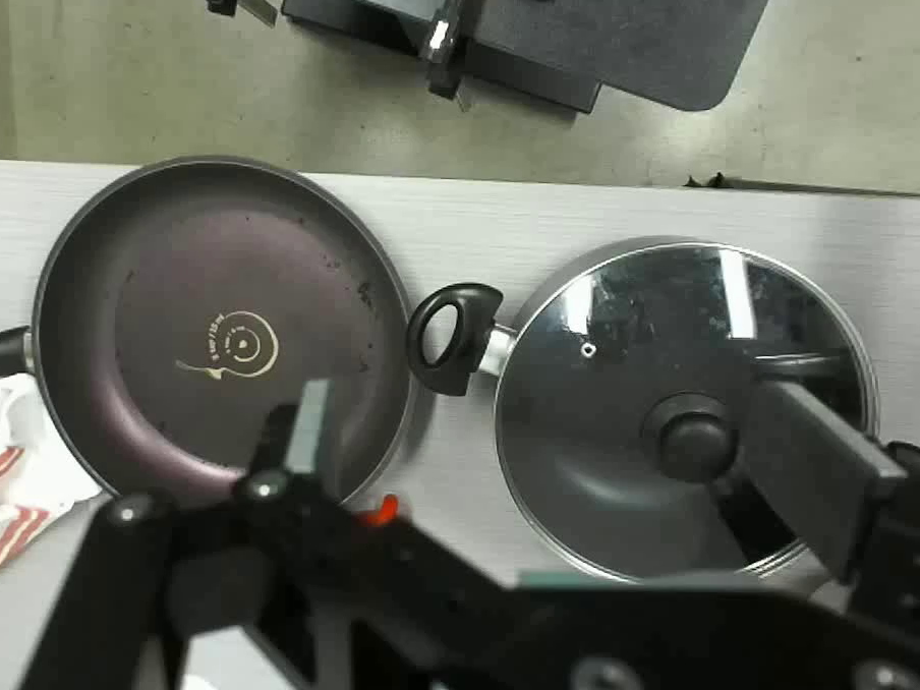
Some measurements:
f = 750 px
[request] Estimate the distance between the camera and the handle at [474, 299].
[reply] 53.2cm from the camera.
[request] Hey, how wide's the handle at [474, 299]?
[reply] 5.8cm or so.
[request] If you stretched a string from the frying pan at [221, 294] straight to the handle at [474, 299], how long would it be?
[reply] Estimated: 22.6cm.
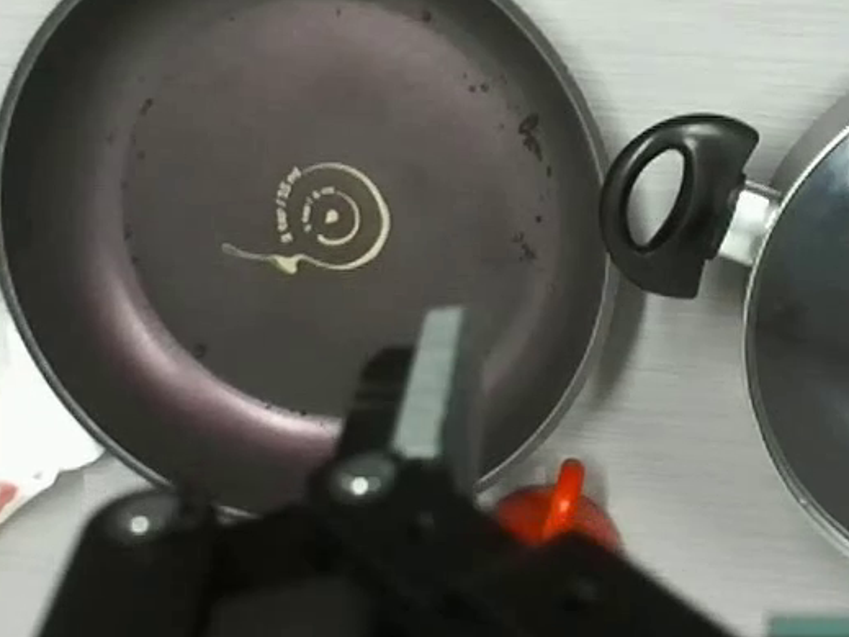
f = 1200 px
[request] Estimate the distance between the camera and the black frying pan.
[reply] 62.5cm from the camera.
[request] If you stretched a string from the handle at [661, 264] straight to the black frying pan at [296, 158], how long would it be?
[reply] Estimated: 21.0cm.
